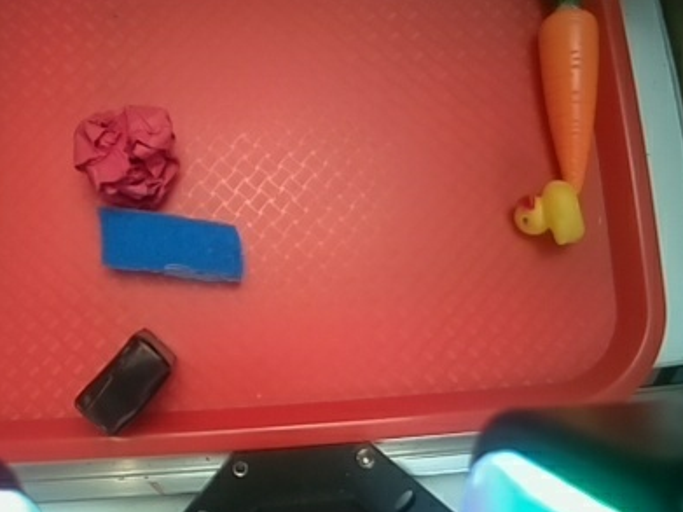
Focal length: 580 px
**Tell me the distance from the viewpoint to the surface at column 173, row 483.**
26.1 cm

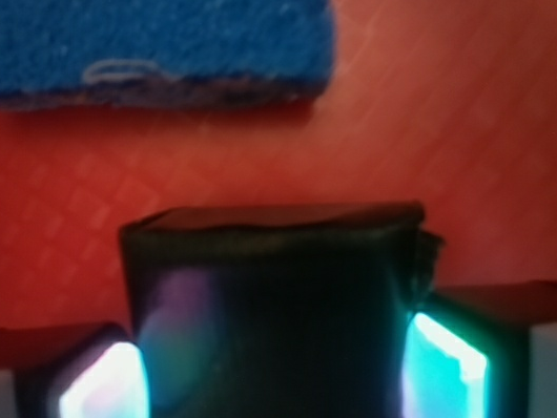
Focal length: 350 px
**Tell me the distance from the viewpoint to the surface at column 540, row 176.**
7.4 cm

